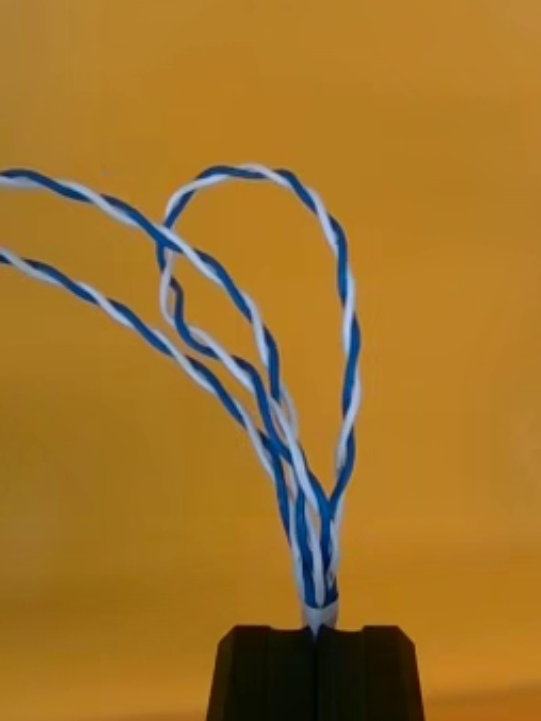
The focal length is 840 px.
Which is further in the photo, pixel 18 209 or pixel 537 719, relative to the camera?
pixel 537 719

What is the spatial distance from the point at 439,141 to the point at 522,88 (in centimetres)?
2.0

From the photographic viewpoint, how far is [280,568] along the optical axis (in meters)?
0.22

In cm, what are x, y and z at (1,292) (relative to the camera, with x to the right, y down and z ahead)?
(-5.9, -1.6, 18.9)

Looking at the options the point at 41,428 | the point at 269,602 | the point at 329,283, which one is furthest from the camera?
the point at 269,602

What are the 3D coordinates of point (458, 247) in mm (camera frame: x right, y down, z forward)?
(41, -24, 179)

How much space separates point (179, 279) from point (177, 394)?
1.13 inches

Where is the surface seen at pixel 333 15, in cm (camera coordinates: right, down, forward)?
(1.2, -6.8, 15.8)

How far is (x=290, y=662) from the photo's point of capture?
101 millimetres

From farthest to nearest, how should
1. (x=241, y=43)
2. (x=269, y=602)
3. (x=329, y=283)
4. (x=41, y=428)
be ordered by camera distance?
(x=269, y=602) > (x=41, y=428) > (x=329, y=283) > (x=241, y=43)

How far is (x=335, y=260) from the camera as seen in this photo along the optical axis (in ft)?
0.59

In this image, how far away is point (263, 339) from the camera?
19.1cm

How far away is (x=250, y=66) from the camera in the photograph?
0.538ft

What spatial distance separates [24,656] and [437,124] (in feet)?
0.57

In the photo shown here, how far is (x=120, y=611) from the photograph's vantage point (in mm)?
228

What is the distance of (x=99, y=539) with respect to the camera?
218 millimetres

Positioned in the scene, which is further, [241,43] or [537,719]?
[537,719]

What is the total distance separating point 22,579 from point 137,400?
0.06m

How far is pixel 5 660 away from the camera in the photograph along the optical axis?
237 millimetres

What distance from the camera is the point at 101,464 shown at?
208mm

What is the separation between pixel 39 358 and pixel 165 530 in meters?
0.05

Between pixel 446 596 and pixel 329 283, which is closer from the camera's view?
pixel 329 283

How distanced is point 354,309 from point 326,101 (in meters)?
0.05
